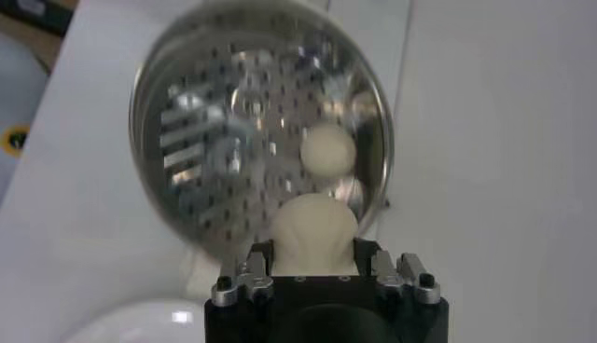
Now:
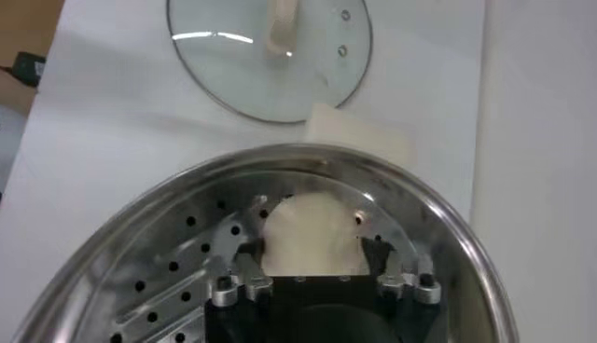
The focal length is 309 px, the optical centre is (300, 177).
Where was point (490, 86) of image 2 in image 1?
[411, 44]
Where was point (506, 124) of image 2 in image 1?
[420, 72]
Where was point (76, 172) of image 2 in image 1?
[112, 47]
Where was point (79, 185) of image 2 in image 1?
[114, 56]
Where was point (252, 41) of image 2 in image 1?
out of view
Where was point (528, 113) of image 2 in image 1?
[436, 67]
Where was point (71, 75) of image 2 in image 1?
out of view
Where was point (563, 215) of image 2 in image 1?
[455, 141]
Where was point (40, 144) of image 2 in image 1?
[86, 21]
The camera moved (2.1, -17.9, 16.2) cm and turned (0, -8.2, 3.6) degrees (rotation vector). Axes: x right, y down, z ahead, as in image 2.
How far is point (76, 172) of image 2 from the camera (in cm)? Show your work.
Match in image 1: (112, 47)
Lens distortion: small
Corrected for the turn = (112, 47) rotated by (0, 8.2, -3.6) degrees = (161, 66)
Shift in y = 66 - 172 = -106 px
Pixels from centre = 66 - 177 = -111 px
Depth = (focal length * move down - pixels from centre * move ahead) / shift = (309 * (-17.9) - (-111) * 16.2) / (-106) = (-5531.1 - (-1798.2)) / (-106) = -3732.9 / (-106) = 35.2 cm
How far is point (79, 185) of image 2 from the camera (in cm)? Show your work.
Match in image 1: (114, 56)
Lens distortion: small
Corrected for the turn = (114, 56) rotated by (0, 8.2, -3.6) degrees = (163, 74)
Shift in y = 74 - 185 = -111 px
Pixels from centre = 74 - 177 = -103 px
Depth = (focal length * move down - pixels from centre * move ahead) / shift = (309 * (-17.9) - (-103) * 16.2) / (-111) = (-5531.1 - (-1668.6)) / (-111) = -3862.5 / (-111) = 34.8 cm
